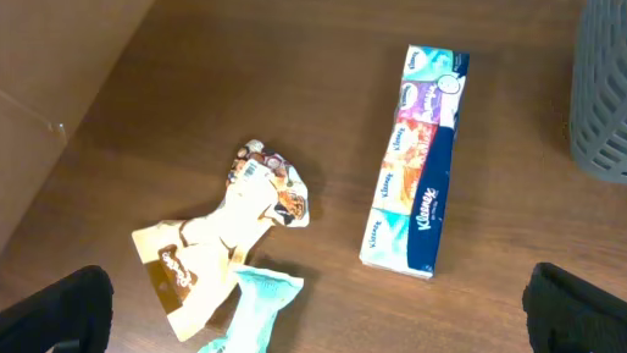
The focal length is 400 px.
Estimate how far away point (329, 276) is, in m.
0.447
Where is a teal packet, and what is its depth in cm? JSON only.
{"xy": [272, 287], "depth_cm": 42.9}
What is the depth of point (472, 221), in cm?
44.2
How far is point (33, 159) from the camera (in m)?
0.576
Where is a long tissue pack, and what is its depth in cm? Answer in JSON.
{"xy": [399, 249], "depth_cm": 39.1}
